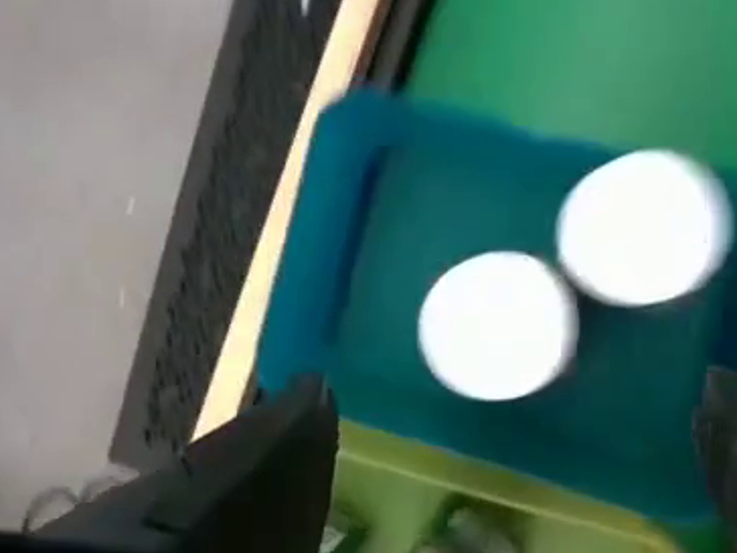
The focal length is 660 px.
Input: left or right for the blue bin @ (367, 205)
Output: Left.
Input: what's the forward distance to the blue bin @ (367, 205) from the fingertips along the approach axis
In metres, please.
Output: 0.202 metres.
